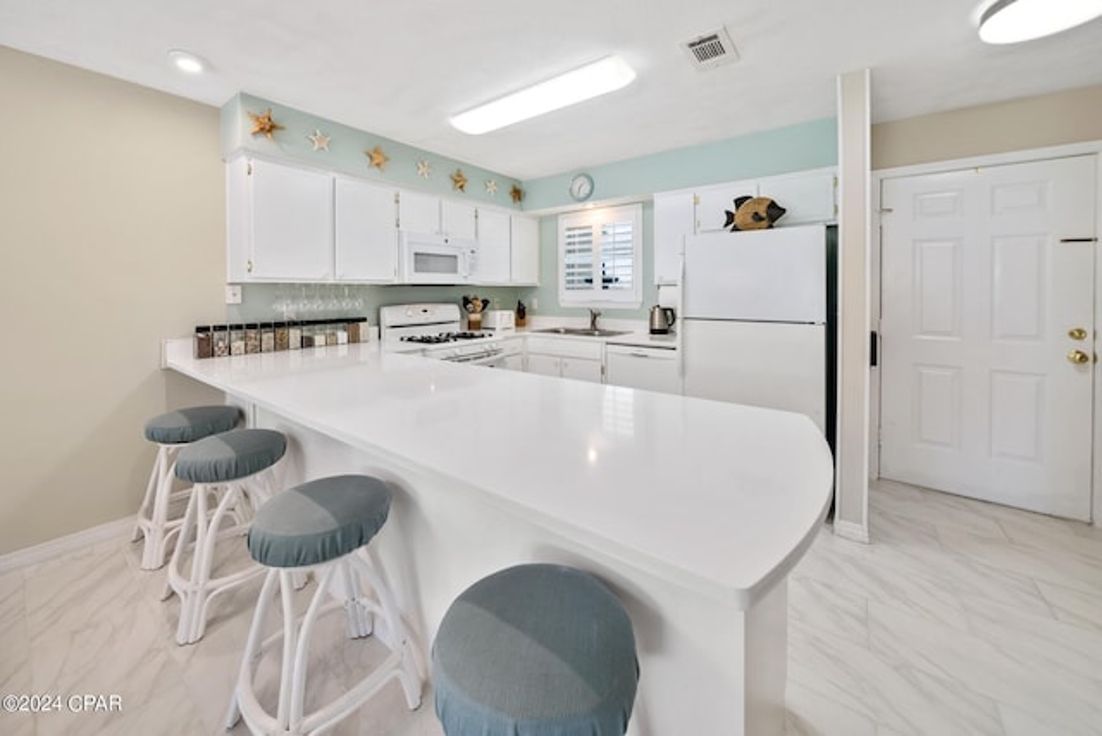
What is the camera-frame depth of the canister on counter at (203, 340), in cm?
264.3
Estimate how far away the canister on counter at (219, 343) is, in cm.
271.9
